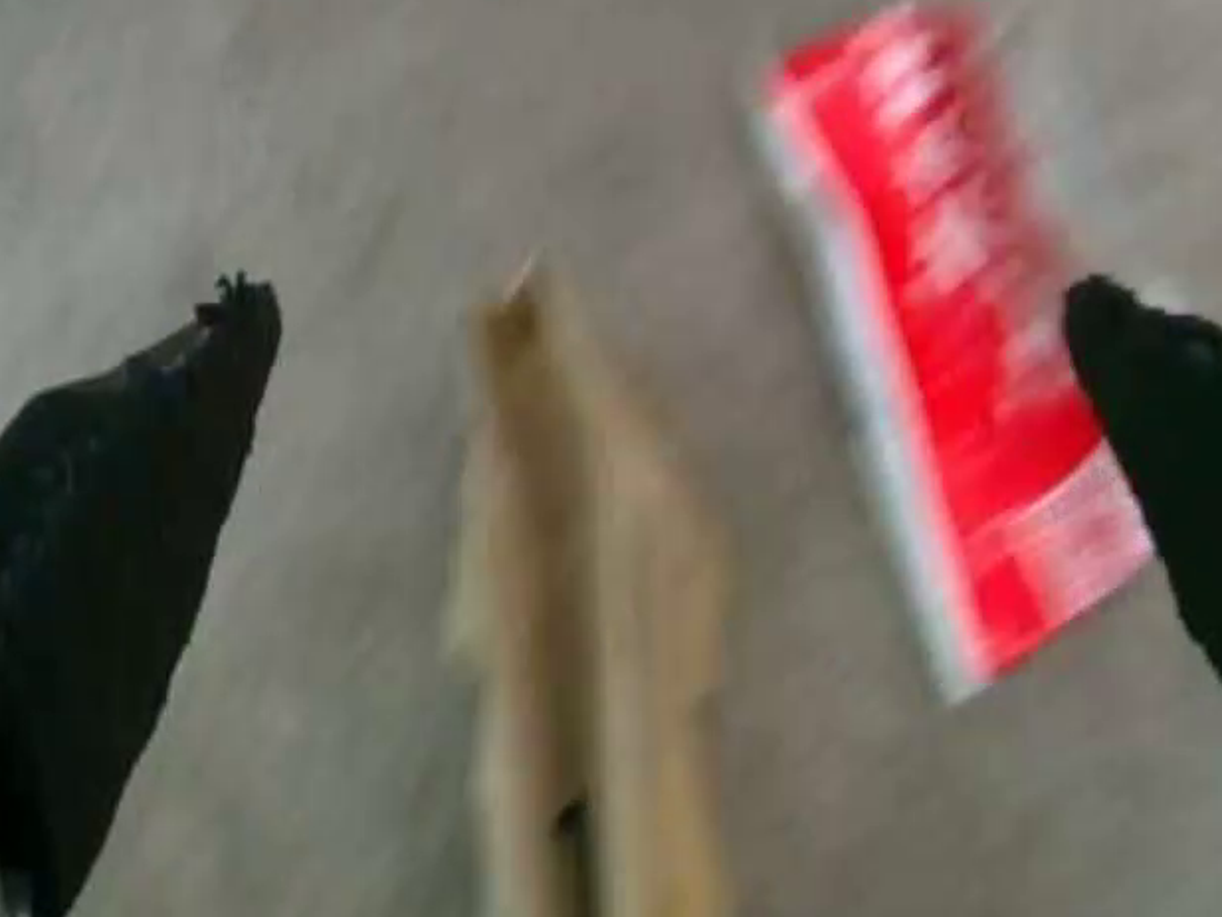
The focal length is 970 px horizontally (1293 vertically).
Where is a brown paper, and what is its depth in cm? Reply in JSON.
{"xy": [595, 595], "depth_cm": 24.0}
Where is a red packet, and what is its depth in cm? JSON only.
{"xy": [963, 339], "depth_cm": 28.0}
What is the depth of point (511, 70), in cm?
33.9
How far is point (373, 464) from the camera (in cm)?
29.4
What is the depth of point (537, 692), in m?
0.245
